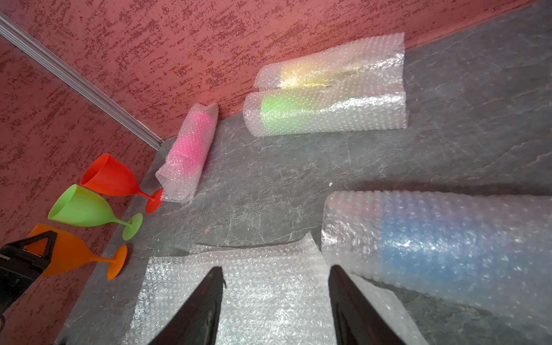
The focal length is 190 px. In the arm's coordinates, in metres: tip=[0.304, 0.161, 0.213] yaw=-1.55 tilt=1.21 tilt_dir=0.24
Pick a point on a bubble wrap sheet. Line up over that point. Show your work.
Bubble wrap sheet: at (179, 174)
Where the gripper would land: (355, 316)
Gap right in the image ≈ -0.315 m
Gap up in the image ≈ 0.254 m
Image right, in the arm's axes = (cos(yaw), sin(yaw)) = (cos(-1.55), sin(-1.55)) = (0.021, -1.000)
Image up, in the arm's axes = (-sin(yaw), cos(yaw)) = (1.000, 0.021)
Move = gap right * image right + gap up * image up = -0.315 * (0.021, -1.000) + 0.254 * (1.000, 0.021) = (0.247, 0.320) m
Goal = tip + move = (0.304, 0.161) + (0.247, 0.320) = (0.551, 0.481) m
Length of the move = sqrt(0.247^2 + 0.320^2) = 0.404 m
Lined up before the move (within 0.02 m)? 0.404 >= 0.02, so no
